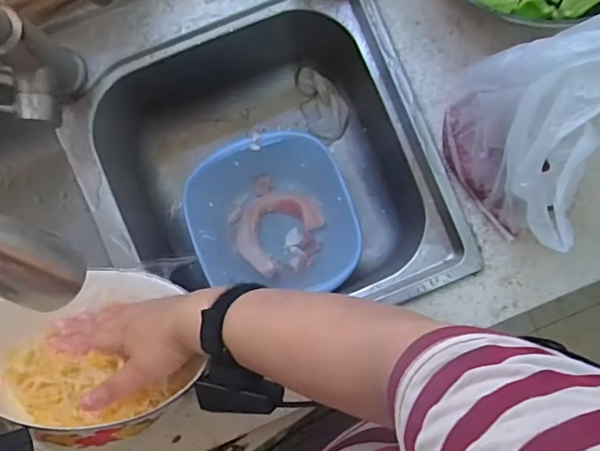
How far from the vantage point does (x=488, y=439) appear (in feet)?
0.709

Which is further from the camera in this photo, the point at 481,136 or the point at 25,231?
the point at 481,136

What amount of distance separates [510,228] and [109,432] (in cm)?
43.0

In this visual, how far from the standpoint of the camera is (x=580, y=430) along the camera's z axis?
19.5 centimetres

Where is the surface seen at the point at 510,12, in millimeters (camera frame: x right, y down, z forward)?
(218, -218, 534)

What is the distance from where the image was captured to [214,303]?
41.9 centimetres

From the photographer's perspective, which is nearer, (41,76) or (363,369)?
(363,369)

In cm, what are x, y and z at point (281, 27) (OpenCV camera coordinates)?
(-2.3, -26.1, 70.8)

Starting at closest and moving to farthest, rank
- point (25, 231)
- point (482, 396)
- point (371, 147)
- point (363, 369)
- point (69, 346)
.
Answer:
point (482, 396), point (363, 369), point (25, 231), point (69, 346), point (371, 147)

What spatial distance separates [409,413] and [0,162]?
0.721 meters

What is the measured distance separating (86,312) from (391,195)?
1.308 ft

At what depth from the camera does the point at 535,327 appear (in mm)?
1324

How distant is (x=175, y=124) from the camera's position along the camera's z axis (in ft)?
2.408

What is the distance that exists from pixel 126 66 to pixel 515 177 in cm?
42.5

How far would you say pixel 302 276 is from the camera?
2.231 ft

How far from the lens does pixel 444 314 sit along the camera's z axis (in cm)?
54.6

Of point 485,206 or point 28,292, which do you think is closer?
point 28,292

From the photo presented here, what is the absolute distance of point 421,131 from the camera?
55.8 centimetres

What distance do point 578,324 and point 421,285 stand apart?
3.251 feet

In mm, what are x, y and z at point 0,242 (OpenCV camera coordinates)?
(-180, 12, 322)

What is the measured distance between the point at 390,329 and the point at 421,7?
414mm

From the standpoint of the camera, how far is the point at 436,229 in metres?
0.562

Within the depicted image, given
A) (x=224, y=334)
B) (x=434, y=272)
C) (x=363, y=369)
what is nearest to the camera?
(x=363, y=369)
